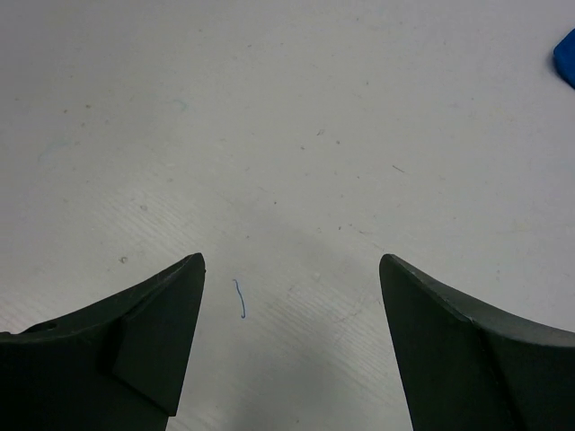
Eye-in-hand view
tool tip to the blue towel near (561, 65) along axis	221 mm.
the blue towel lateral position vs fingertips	236 mm to the right.
